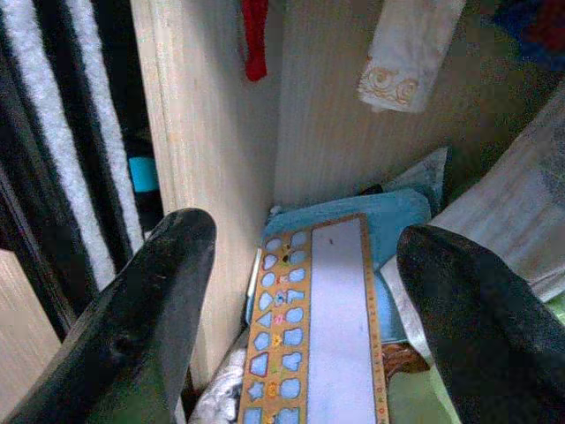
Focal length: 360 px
> Estimate the distance between the camera and the spot at (123,281).
[A] 4.6 inches
[B] 8.0 inches
[C] 1.5 inches
[D] 2.6 inches
D
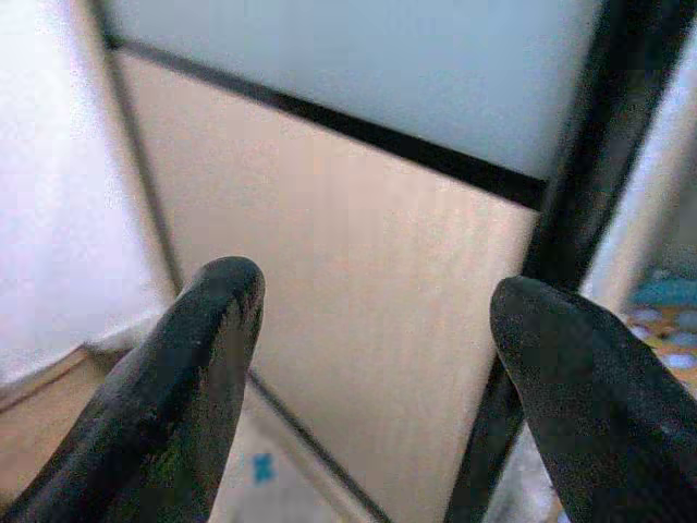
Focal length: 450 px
> Estimate the distance between the camera and the spot at (193,337).
[A] 1.2 inches
[B] 2.6 inches
B
